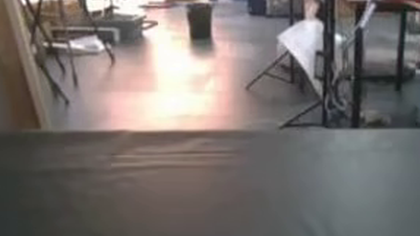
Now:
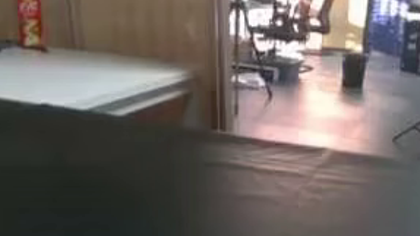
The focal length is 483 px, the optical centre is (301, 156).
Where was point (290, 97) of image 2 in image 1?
[136, 57]
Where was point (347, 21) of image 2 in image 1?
out of view
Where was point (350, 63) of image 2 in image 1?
[194, 14]
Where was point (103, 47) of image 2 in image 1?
out of view
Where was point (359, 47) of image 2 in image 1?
out of view
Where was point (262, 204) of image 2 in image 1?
[34, 211]
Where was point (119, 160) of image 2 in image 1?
out of view
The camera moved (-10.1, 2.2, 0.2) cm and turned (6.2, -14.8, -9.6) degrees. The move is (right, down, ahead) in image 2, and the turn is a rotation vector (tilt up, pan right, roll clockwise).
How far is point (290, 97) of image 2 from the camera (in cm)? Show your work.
Same point in image 1: (136, 57)
Lens distortion: small
Corrected for the turn = (136, 57) rotated by (-6.2, 14.8, 9.6) degrees = (281, 100)
Shift in x = 281 - 290 = -9 px, too small to triangulate
Depth by eye: about 472.9 cm
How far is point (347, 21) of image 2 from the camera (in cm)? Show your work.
Same point in image 1: out of view, so can't triangulate
Depth by eye: about 629.8 cm
